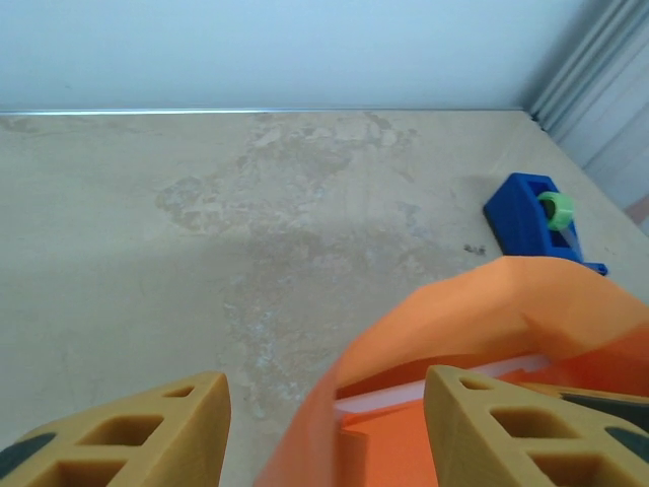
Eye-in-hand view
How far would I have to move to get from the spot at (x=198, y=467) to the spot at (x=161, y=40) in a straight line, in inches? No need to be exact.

21 in

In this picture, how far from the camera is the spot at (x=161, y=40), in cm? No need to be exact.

48 cm

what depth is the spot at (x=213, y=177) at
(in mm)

439 mm

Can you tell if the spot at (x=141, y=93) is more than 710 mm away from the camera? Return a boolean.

False

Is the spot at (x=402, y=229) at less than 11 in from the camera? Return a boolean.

False

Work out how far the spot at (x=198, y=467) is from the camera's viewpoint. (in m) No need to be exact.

0.07 m

